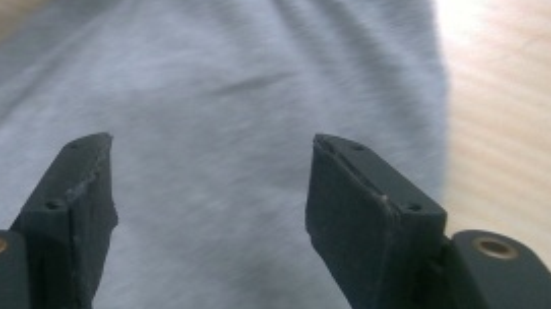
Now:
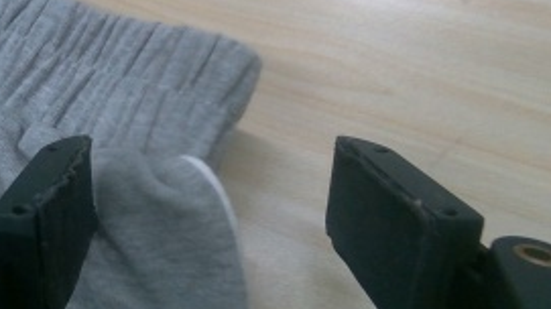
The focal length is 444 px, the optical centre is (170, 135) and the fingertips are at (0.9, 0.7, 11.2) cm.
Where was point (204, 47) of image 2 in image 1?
out of view
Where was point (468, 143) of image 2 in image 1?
[545, 37]
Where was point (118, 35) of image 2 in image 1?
out of view
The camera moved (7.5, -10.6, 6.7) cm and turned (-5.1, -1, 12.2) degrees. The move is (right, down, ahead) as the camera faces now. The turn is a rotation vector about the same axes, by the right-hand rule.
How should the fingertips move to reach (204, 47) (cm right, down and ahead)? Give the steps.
Same point in image 1: out of view, so can't triangulate
Depth by eye ≈ 11.7 cm
Right of the camera = (x − centre x) × depth / focal length = (204 − 170) × 11.7 / 444 = 0.9 cm
Down from the camera = (y − centre y) × depth / focal length = (47 − 135) × 11.7 / 444 = -2.3 cm
Offset = (right, down, depth) − fingertips = (0.9, -2.3, 11.7) − (0.9, 0.7, 11.2) = (0.0, -3.0, 0.5) cm
Between the fingers? no
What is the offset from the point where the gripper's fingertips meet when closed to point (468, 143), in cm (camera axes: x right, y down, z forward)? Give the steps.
Same point in image 1: (545, 37)
Lens distortion: small
Without the rotation = (545, 37) rotated by (5.1, 1, -12.2) degrees = (536, -90)
Disparity in y = -90 − 143 = -233 px
Pixels from centre = -90 − 135 = -225 px
Depth = (focal length × move down − pixels from centre × move ahead) / disparity = (444 × (-10.6) − (-225) × 6.7) / (-233) = (-4706.4 − (-1507.5)) / (-233) = -3198.9 / (-233) = 13.7 cm
Right of the camera = (x − centre x) × depth / focal length = (468 − 170) × 13.7 / 444 = 9.2 cm
Down from the camera = (y − centre y) × depth / focal length = (143 − 135) × 13.7 / 444 = 0.2 cm
Offset = (right, down, depth) − fingertips = (9.2, 0.2, 13.7) − (0.9, 0.7, 11.2) = (8.3, -0.5, 2.5) cm
Between the fingers? no
